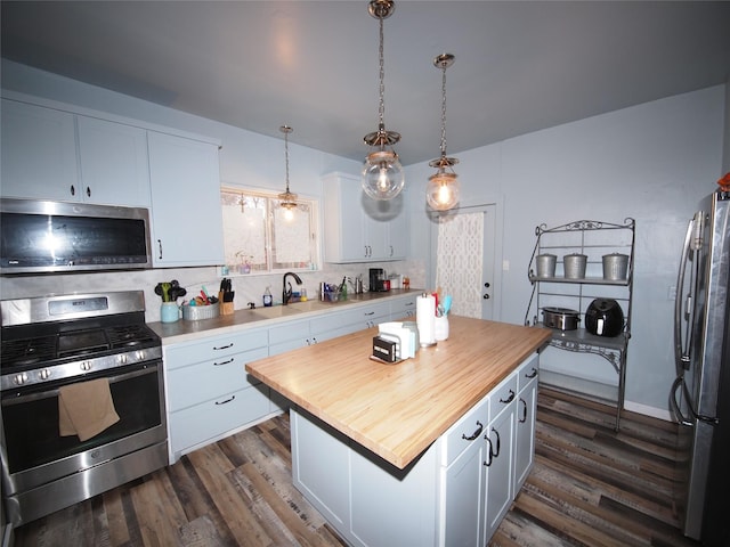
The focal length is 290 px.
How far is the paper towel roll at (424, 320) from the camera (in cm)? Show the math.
Opposite edges: (426, 294), (426, 347)
Actual size ≈ 31.0 cm
Apparent size = 347 - 294 = 53 px
Distance = focal length * actual size / apparent size = 290 * 31.0 / 53 = 169.6 cm
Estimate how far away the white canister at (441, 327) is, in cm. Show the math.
Opposite edges: (441, 315), (441, 341)
Actual size ≈ 16.3 cm
Apparent size = 341 - 315 = 26 px
Distance = focal length * actual size / apparent size = 290 * 16.3 / 26 = 181.8 cm
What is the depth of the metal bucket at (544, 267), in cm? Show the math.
Opposite edges: (546, 253), (546, 278)
Actual size ≈ 25.4 cm
Apparent size = 278 - 253 = 25 px
Distance = focal length * actual size / apparent size = 290 * 25.4 / 25 = 294.6 cm
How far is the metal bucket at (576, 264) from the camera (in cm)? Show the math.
Opposite edges: (575, 253), (575, 279)
Actual size ≈ 25.2 cm
Apparent size = 279 - 253 = 26 px
Distance = focal length * actual size / apparent size = 290 * 25.2 / 26 = 281.1 cm
